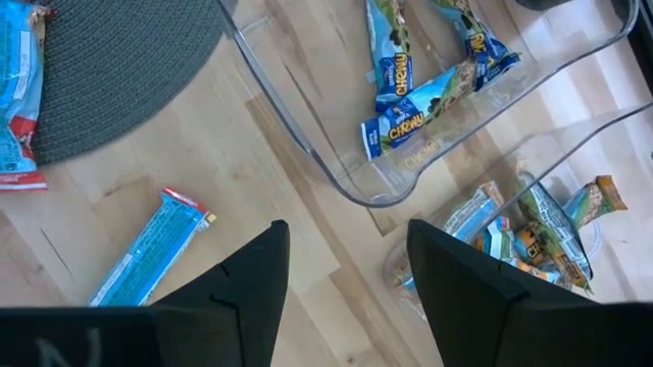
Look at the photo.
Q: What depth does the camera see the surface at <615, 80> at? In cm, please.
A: 36 cm
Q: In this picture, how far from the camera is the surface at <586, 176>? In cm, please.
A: 35 cm
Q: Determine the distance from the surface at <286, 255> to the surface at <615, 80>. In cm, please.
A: 44 cm
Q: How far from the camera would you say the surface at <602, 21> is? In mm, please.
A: 355 mm
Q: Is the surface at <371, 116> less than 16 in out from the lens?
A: yes
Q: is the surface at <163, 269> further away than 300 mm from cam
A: no
